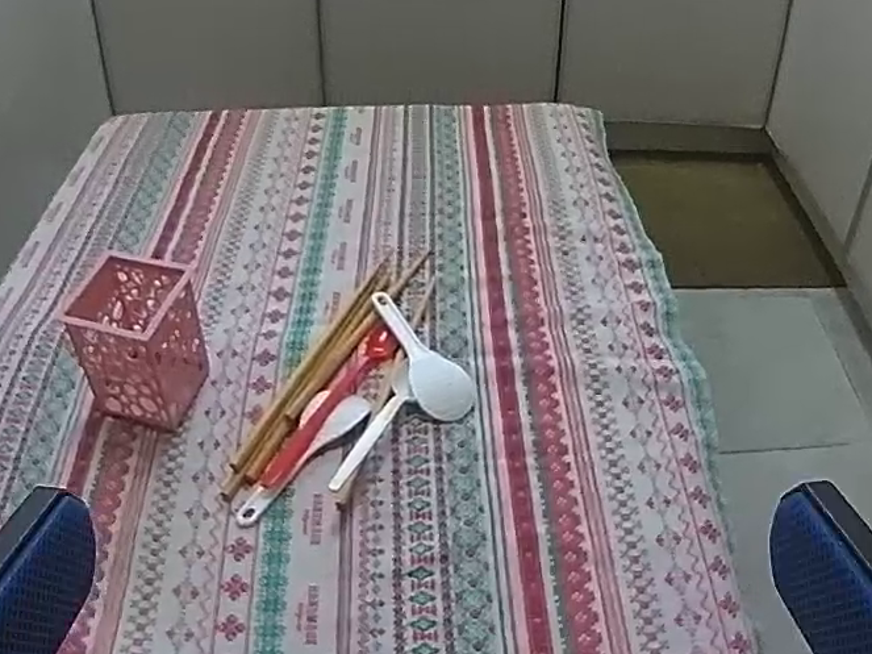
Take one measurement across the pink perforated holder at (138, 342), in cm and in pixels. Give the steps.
Actual span ~ 12.7 cm
Edges: (119, 252), (148, 424)
Span in the image = sqrt((148 - 119)**2 + (424 - 252)**2) = 174 px
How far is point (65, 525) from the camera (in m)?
0.11
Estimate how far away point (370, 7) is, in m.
1.29
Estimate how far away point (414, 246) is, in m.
0.75
